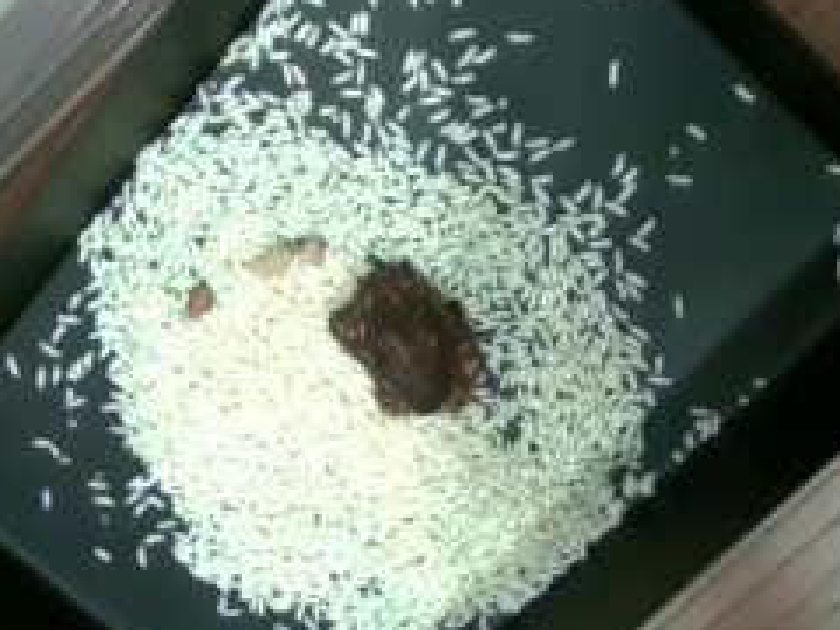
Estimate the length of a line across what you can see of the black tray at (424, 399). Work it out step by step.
Actual span: about 20.0 cm
Endpoints: (106, 92), (647, 615)
Span in pixels = sqrt((647 - 106)^2 + (615 - 92)^2) = 752 px
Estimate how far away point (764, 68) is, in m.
0.283
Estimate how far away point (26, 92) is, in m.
0.298
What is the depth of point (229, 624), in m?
0.353
